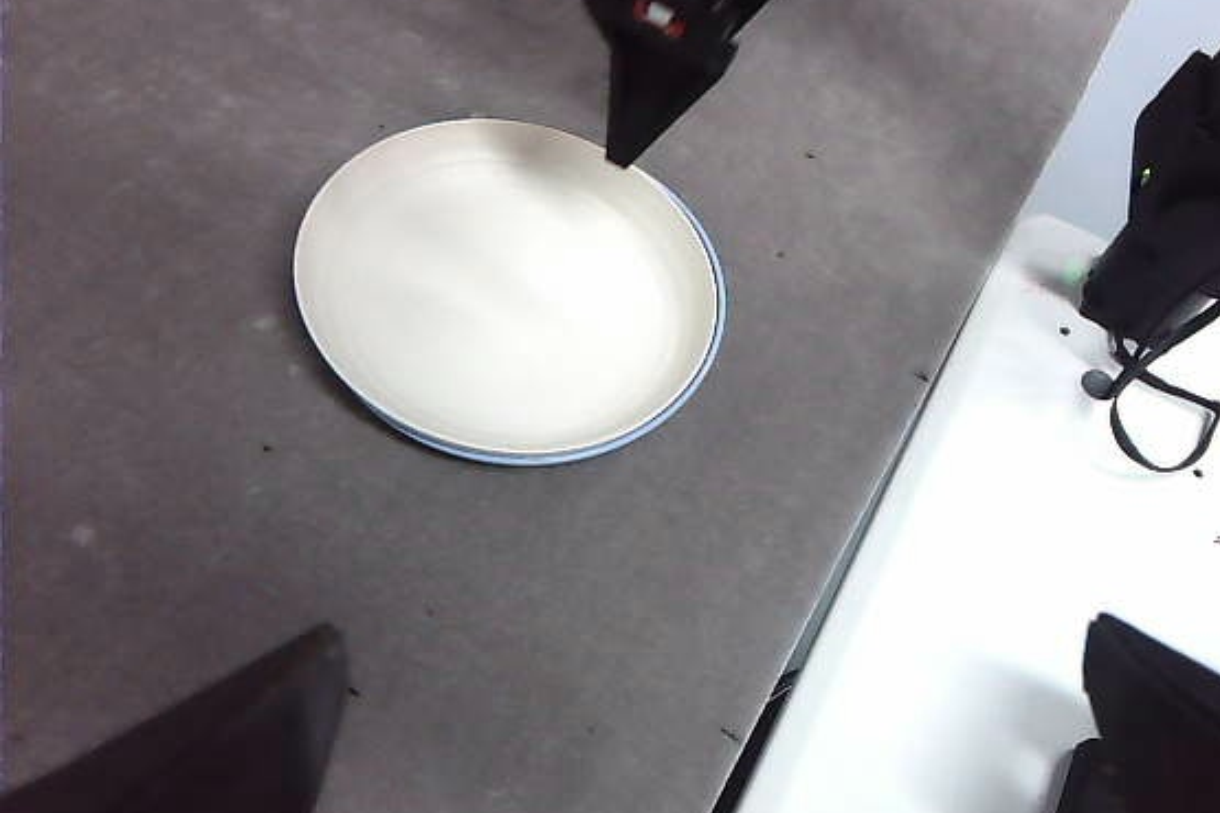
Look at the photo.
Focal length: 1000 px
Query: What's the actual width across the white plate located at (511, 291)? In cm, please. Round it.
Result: approx. 21 cm
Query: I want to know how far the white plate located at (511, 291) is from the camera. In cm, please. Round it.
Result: approx. 52 cm
